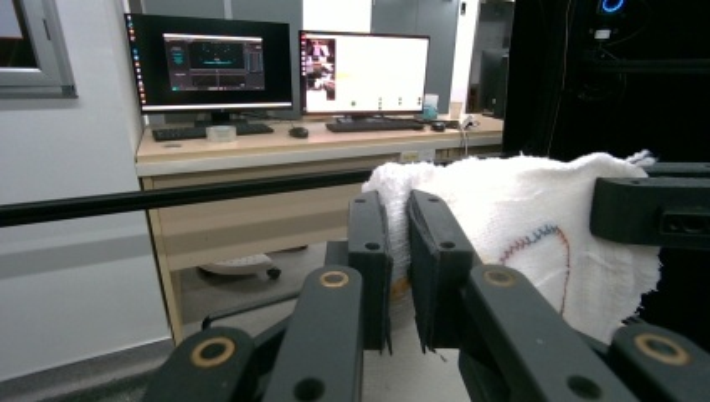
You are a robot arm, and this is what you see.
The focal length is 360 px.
For the surface at (104, 280) and the surface at (86, 27), how much farther from the camera is the first? Roughly is fine.
The surface at (104, 280) sits 8in further back.

For the surface at (87, 340) and the surface at (317, 173), how much farther from the camera is the first? Roughly is fine.
The surface at (87, 340) sits 6in further back.

For the surface at (158, 87) and the surface at (126, 144), how much farther from the camera is the first? Roughly is fine.
The surface at (158, 87) sits 14in further back.

